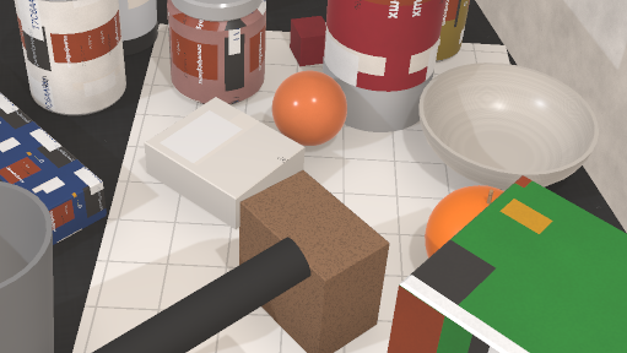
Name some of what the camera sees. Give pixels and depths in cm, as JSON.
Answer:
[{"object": "box", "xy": [330, 255], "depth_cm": 53.2}, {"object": "ball", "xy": [309, 108], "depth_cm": 67.9}, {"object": "jar", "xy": [216, 31], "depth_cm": 69.5}, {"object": "can", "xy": [70, 30], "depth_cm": 67.7}]

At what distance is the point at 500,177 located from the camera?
65.0 cm

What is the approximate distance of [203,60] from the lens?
71.3cm

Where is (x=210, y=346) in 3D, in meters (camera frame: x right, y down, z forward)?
(-0.062, 0.103, 0.574)

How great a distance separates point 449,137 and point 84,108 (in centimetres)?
28.2

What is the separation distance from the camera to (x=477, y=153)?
0.717 metres

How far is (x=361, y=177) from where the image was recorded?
2.282 ft

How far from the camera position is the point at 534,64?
134.5 centimetres

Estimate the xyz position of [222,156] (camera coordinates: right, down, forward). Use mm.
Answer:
(-63, -14, 658)

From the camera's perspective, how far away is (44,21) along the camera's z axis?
2.205 feet

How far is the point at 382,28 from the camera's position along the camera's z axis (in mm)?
672

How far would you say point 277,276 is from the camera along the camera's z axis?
0.433 meters
